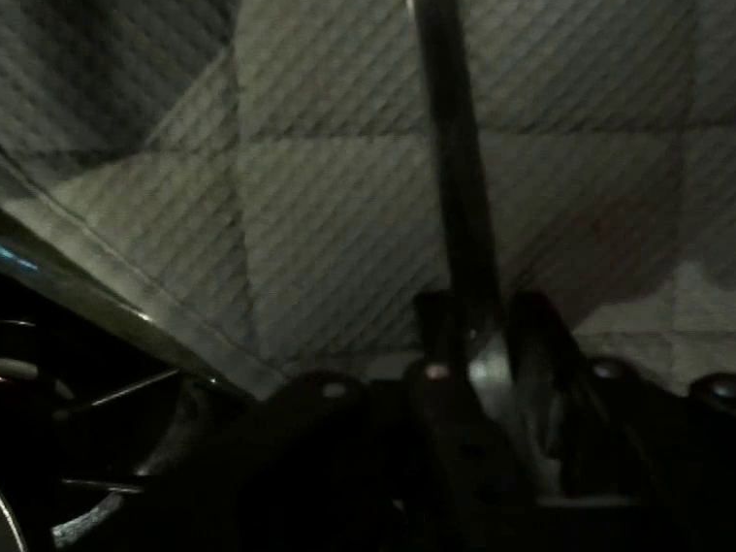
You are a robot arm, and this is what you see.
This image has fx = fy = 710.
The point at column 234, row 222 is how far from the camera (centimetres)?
Somewhere near 15.6 cm.
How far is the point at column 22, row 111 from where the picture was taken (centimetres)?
The camera is 14.2 cm from the point at column 22, row 111.
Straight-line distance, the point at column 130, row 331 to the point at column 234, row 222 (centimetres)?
~4.1 cm
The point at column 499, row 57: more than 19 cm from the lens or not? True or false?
False
